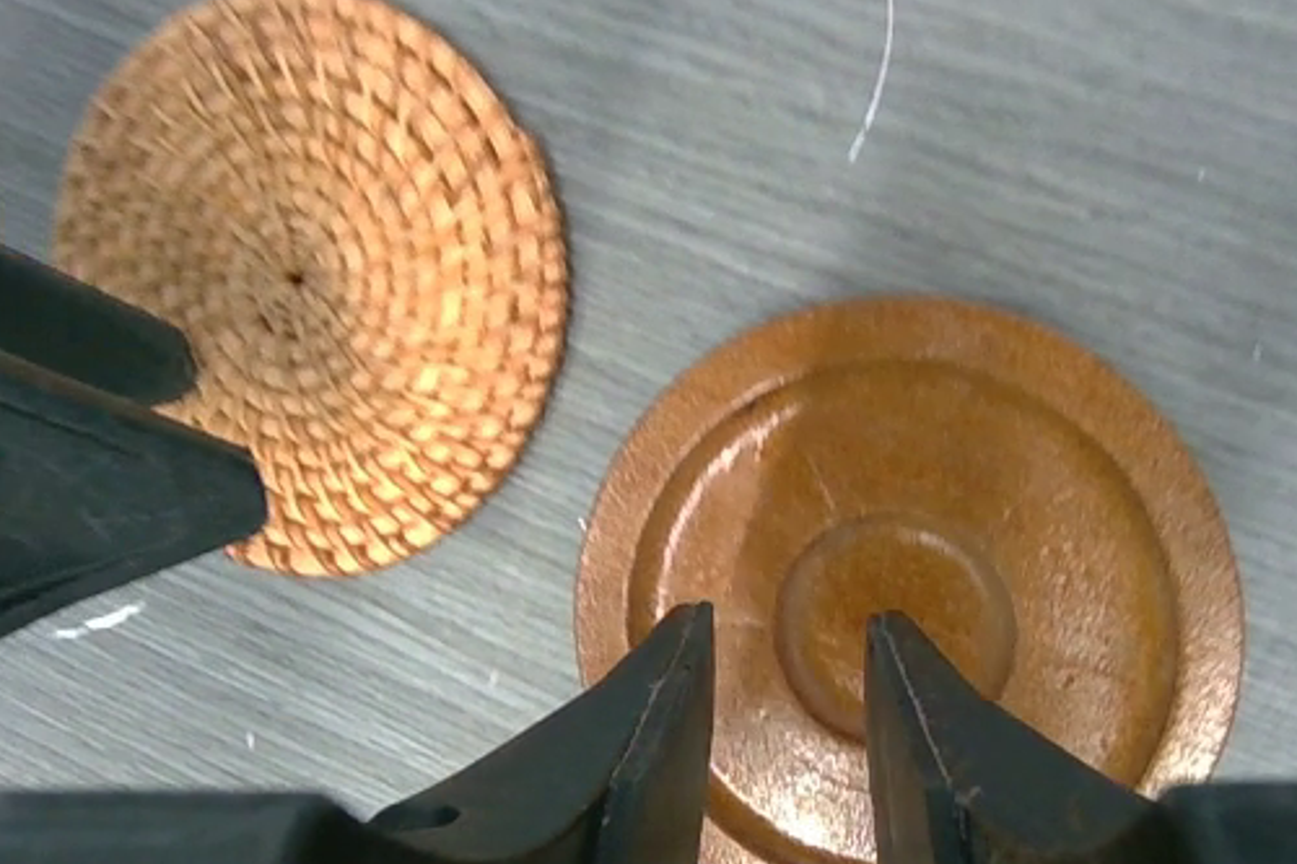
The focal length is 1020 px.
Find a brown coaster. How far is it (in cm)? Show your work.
Position in the image: (304, 182)
Endpoints: (182, 15), (477, 503)
Size in the image = √((477 − 182)² + (503 − 15)²) = 570 px
Physical size ≈ 10.5 cm
Distance = focal length × physical size ÷ size in the image = 1020 × 10.5 ÷ 570 = 18.8 cm
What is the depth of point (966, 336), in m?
0.158
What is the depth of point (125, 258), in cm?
19.3
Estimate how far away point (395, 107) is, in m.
0.178
